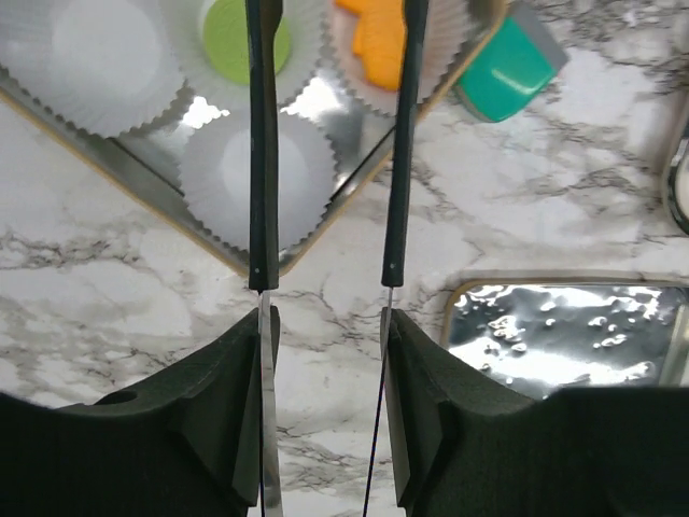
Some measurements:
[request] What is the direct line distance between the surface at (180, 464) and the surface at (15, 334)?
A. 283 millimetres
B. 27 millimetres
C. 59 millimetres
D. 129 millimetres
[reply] A.
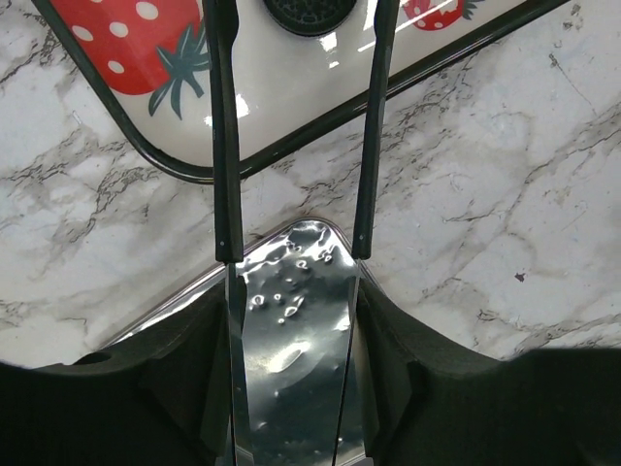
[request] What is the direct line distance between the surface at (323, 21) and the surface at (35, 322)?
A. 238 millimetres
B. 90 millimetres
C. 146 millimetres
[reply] A.
